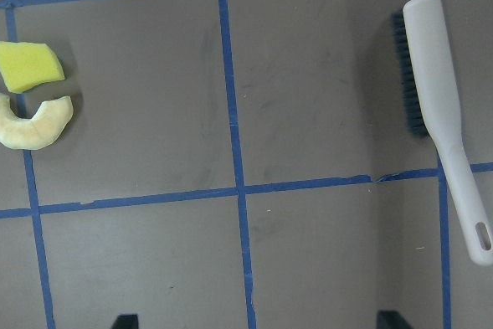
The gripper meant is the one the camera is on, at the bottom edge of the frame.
Before approaching the white brush handle seen at x=434, y=75, the arm must first move 19.8 cm right and 14.3 cm up.
The distance from the camera to the white brush handle seen at x=434, y=75 is 39.1 cm.
